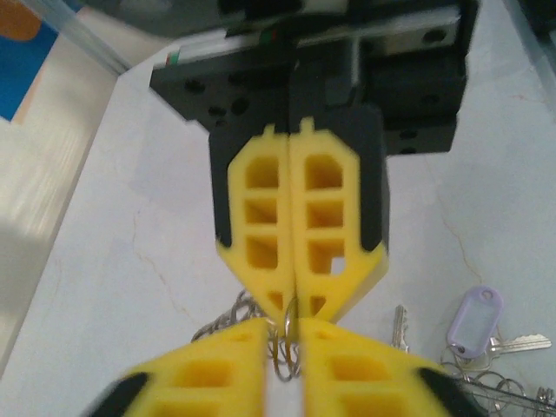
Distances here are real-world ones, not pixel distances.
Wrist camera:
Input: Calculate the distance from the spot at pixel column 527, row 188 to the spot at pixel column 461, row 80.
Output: My estimate is 7.1in.
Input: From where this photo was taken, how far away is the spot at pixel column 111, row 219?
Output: Close to 20.5in.
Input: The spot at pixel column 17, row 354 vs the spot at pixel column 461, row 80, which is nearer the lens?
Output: Pretty sure it's the spot at pixel column 461, row 80.
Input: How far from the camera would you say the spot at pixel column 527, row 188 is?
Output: I'd estimate 9.3in.
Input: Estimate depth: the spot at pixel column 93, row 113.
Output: 29.7in or so.
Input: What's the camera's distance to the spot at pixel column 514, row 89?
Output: That's 10.7in.
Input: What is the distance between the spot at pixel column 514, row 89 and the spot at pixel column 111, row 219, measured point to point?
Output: ~20.6in
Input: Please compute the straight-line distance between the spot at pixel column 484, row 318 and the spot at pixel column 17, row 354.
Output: It comes to 23.9in.
